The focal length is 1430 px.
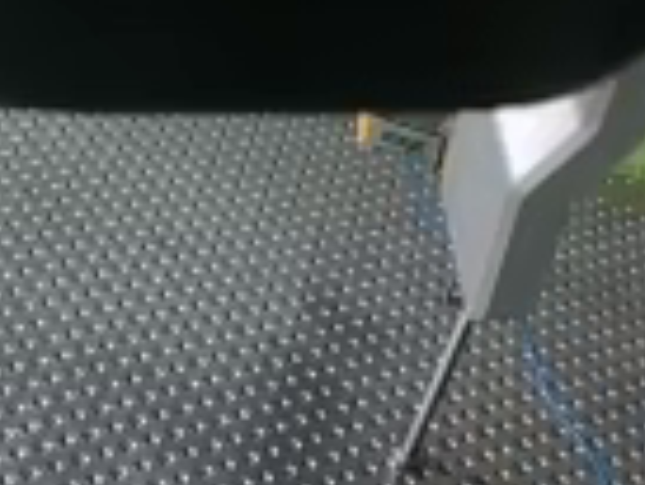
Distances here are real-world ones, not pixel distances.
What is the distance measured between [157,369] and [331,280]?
6.08 inches

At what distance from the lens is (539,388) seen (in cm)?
85.0

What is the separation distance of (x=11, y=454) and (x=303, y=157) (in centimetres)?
37.2

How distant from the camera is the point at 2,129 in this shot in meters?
0.912

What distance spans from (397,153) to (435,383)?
0.321m

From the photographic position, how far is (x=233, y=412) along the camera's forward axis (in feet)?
2.479

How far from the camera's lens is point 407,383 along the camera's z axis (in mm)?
818

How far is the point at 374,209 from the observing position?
0.957 m

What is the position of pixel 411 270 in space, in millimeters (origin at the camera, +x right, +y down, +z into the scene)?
(55, 18, 910)

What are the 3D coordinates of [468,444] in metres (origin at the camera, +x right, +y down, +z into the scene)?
(0.077, 0.109, 0.790)

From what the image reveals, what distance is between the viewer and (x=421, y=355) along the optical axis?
2.768 ft

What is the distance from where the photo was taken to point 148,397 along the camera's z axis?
0.745 meters

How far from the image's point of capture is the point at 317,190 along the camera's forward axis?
3.147 ft

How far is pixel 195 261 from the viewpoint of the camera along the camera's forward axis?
0.855 metres

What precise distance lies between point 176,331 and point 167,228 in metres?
0.100

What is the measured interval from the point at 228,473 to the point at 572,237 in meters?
0.372

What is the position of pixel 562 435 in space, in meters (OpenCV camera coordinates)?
(0.131, 0.107, 0.822)
